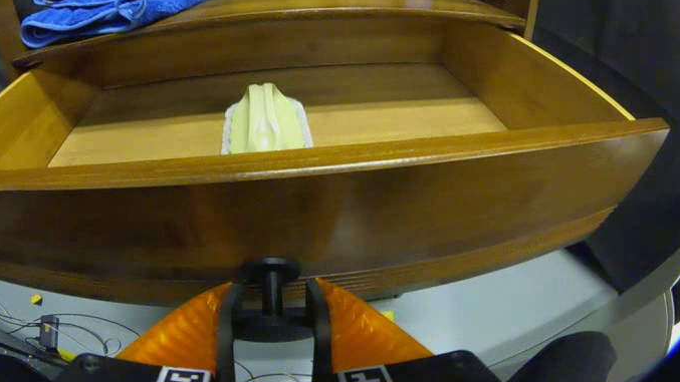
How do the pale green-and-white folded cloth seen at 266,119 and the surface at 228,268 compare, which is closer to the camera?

surface at 228,268

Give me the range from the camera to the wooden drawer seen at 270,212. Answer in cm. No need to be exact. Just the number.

11

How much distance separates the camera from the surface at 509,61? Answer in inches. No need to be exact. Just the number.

11

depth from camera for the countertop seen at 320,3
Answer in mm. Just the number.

242

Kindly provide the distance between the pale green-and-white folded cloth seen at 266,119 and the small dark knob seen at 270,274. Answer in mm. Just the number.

144

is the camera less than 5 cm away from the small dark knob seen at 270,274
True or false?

False

